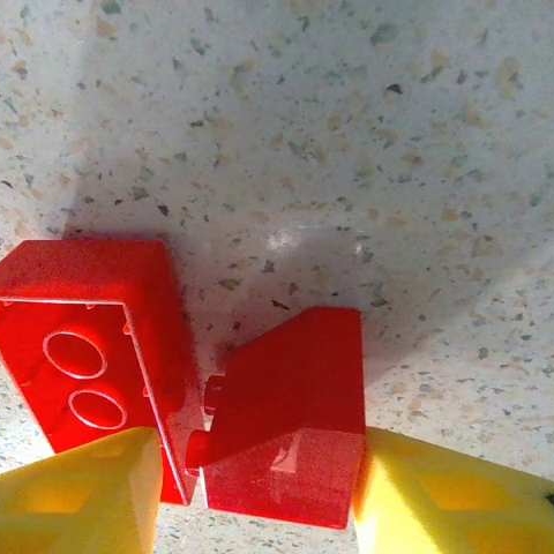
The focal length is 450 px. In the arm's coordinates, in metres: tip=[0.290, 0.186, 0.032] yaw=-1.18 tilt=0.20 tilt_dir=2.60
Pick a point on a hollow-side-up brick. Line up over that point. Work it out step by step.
Hollow-side-up brick: at (77, 352)
Where the gripper would land: (254, 449)
Offset right in the picture ≈ -0.036 m
Offset up in the picture ≈ 0.019 m
Picture right, in the arm's axes = (cos(yaw), sin(yaw)) = (cos(-1.18), sin(-1.18)) = (0.381, -0.925)
Picture up, in the arm's axes = (-sin(yaw), cos(yaw)) = (0.925, 0.381)
Move = offset right * picture right + offset up * picture up = -0.036 * (0.381, -0.925) + 0.019 * (0.925, 0.381) = (0.004, 0.041) m
Goal = tip + move = (0.290, 0.186) + (0.004, 0.041) = (0.294, 0.227) m
Length of the move = sqrt(0.004^2 + 0.041^2) = 0.041 m
Lined up before the move (within 0.02 m)? 0.041 >= 0.02, so no
